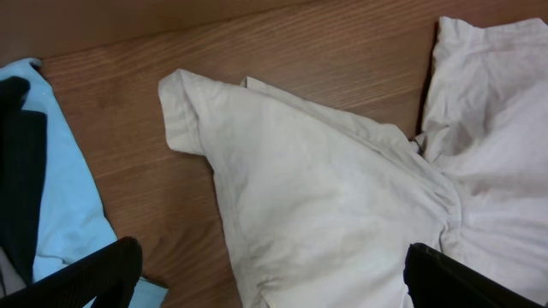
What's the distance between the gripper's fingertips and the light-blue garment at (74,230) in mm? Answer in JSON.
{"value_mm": 332}

